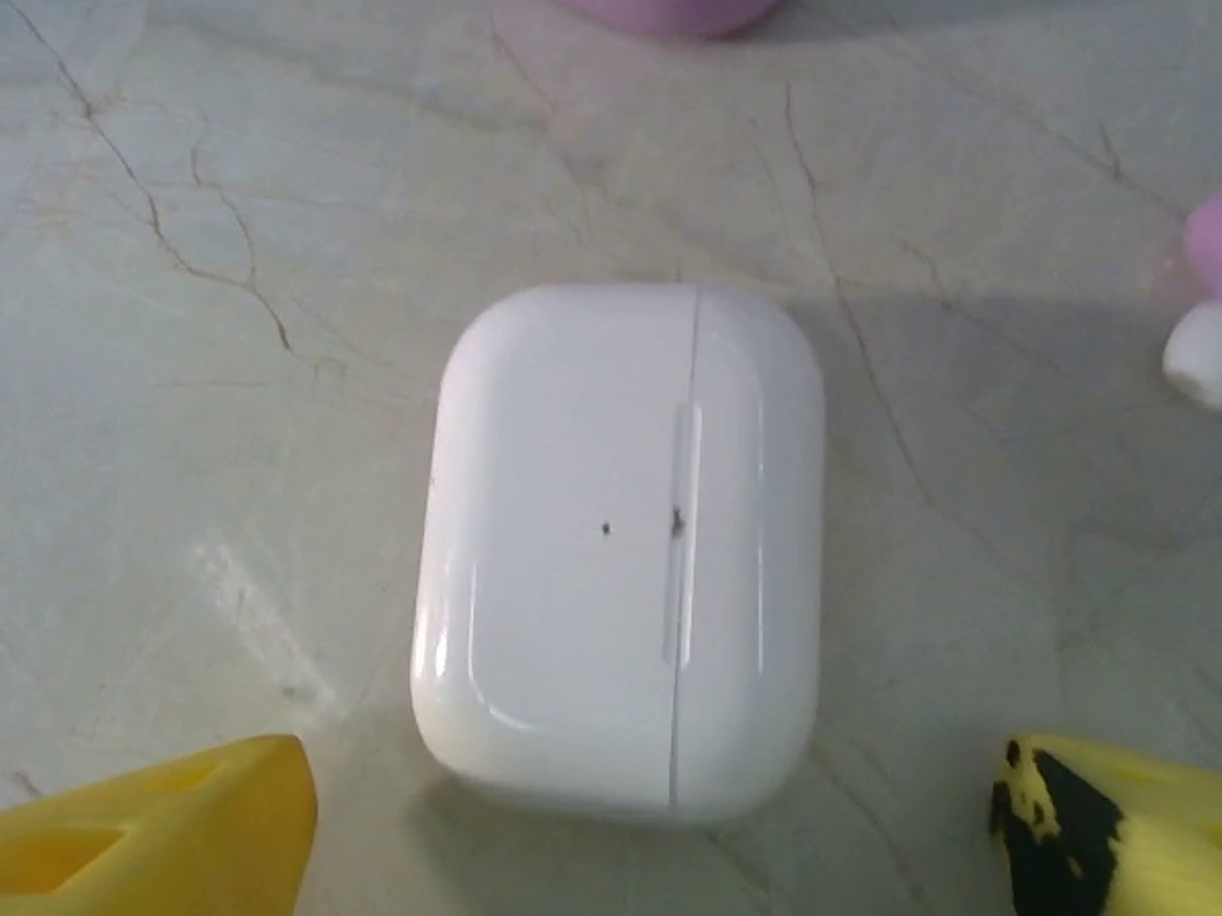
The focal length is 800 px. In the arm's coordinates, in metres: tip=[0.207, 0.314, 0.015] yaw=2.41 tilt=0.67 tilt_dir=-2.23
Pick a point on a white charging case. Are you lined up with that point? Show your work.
White charging case: pixel (615, 643)
Spot straight below the gripper: (656, 776)
Offset right in the image ~ -0.003 m
Offset up in the image ~ 0.014 m
Image right, in the arm's axes = (cos(yaw), sin(yaw)) = (cos(2.41), sin(2.41)) = (-0.744, 0.668)
Image up, in the arm's axes = (-sin(yaw), cos(yaw)) = (-0.668, -0.744)
Move = offset right * image right + offset up * image up = -0.003 * (-0.744, 0.668) + 0.014 * (-0.668, -0.744) = (-0.007, -0.012) m
Goal = tip + move = (0.207, 0.314) + (-0.007, -0.012) = (0.200, 0.302) m
Distance to move = sqrt((-0.007)**2 + (-0.012)**2) = 0.014 m
Lined up (within 0.02 m)? 0.014 < 0.02, so yes
